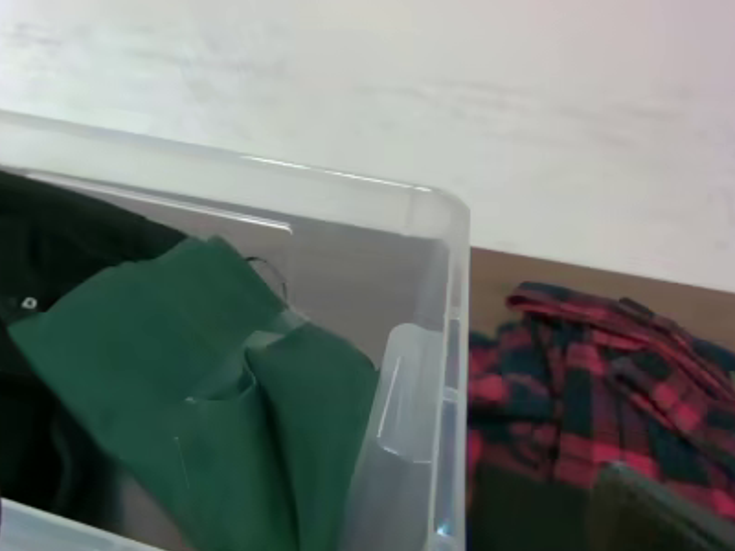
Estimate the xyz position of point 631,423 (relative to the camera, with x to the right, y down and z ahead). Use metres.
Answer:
(0.140, 0.080, 0.337)

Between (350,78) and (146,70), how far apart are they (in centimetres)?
20.1

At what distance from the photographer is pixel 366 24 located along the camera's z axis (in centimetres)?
54.3

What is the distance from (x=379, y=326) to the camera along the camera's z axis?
0.37m

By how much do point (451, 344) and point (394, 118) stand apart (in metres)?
0.40

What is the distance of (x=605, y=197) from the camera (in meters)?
0.60

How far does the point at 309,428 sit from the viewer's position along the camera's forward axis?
23.8 centimetres

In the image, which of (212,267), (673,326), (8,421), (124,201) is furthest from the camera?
(673,326)

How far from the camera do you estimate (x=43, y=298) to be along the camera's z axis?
0.31 metres

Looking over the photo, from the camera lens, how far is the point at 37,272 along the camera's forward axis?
32.7 cm

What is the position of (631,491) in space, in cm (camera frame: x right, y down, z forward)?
(3.7, 3.1, 8.9)

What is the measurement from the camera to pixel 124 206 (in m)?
0.36

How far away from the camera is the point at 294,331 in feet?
0.96

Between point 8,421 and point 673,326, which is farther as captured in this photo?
point 673,326

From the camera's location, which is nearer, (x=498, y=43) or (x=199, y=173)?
(x=199, y=173)

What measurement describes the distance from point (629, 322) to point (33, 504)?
36.9cm

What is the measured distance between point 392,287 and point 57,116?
0.45m

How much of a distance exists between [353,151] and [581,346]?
0.991 ft

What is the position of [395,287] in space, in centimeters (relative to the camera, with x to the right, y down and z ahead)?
(1.6, 0.7, 35.6)

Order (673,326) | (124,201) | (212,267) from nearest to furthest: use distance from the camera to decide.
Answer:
1. (212,267)
2. (124,201)
3. (673,326)

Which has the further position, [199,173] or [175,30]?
[175,30]

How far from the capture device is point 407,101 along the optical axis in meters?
0.57

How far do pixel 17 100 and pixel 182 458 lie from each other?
20.74 inches
